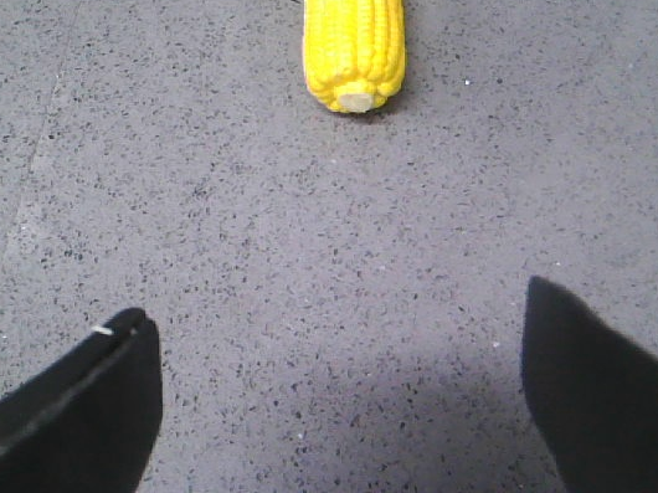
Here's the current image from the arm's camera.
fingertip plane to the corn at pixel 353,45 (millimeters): 197
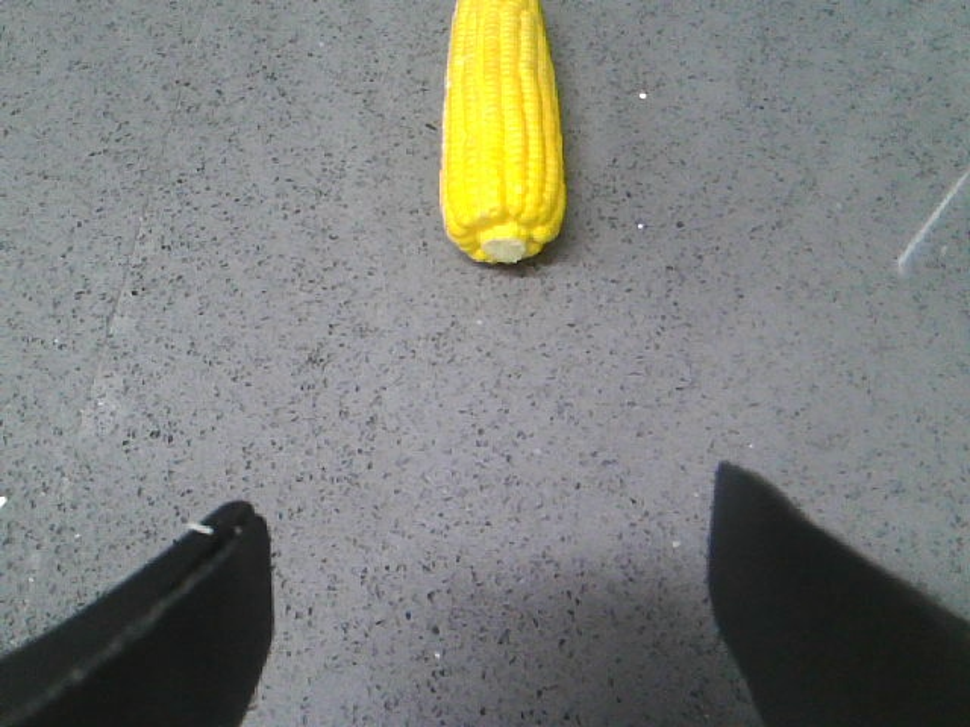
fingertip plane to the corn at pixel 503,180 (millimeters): 199
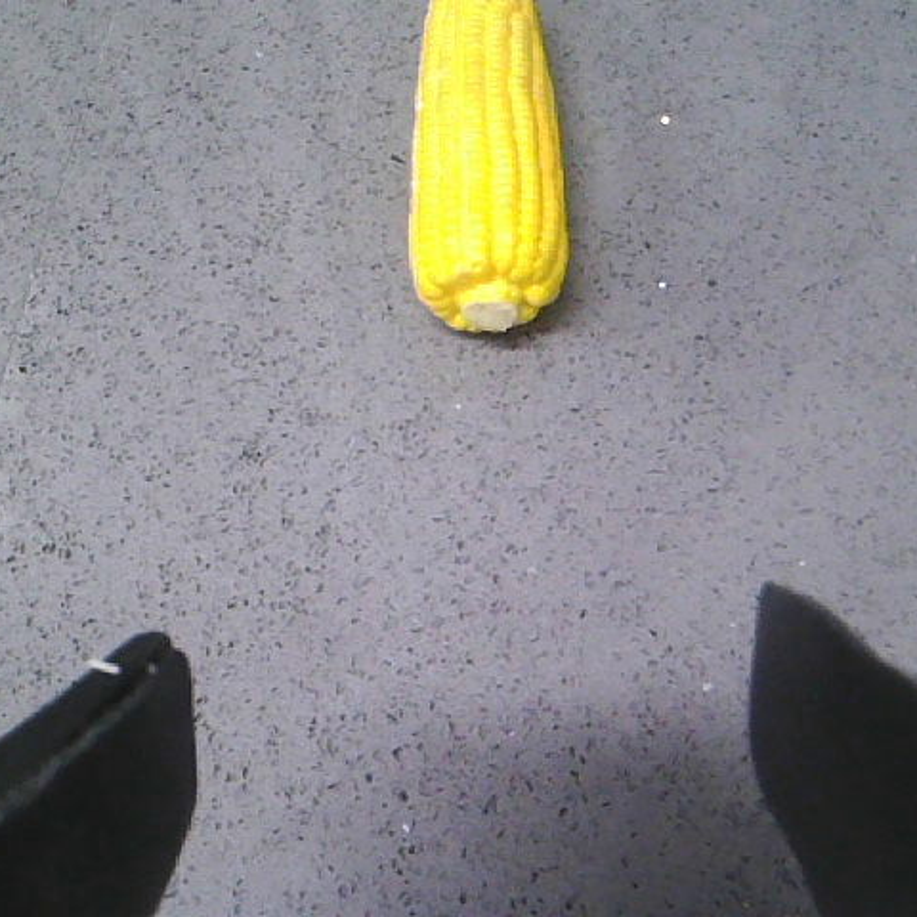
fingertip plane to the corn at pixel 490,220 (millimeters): 200
